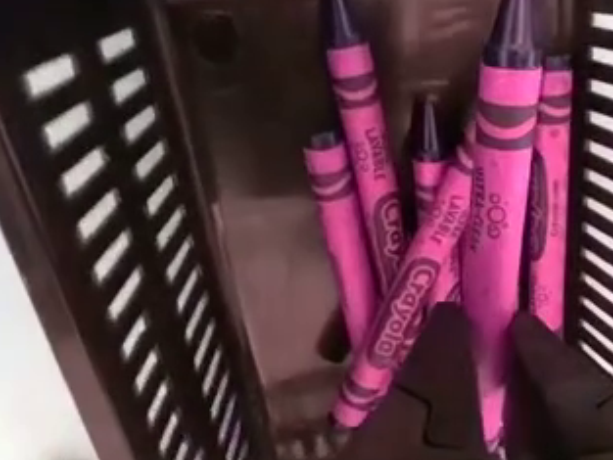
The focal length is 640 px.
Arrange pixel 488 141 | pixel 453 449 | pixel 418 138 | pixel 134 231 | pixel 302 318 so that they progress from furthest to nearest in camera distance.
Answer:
pixel 302 318, pixel 418 138, pixel 134 231, pixel 488 141, pixel 453 449

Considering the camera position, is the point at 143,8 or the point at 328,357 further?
the point at 328,357

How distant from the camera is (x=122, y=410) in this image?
0.11 m

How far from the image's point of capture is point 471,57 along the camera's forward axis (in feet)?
0.45

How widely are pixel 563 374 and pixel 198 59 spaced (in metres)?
0.10

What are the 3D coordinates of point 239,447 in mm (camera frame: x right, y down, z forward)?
(-16, 54, 163)

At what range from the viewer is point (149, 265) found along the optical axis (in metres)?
0.12

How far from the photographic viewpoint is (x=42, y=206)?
0.09m

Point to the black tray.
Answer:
[108,173]

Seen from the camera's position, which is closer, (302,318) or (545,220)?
(545,220)

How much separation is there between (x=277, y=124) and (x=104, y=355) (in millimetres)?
61

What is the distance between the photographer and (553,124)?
5.24 inches

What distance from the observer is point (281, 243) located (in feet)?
0.50

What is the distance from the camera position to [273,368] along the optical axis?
16.9 centimetres

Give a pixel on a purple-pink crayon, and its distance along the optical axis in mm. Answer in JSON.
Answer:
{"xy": [504, 134], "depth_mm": 87}

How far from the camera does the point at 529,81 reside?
0.08 m

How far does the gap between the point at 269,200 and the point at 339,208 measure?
0.069ft

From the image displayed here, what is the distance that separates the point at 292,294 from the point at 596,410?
0.10 m

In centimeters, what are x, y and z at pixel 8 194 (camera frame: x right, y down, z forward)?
(-3.7, -0.4, 8.8)
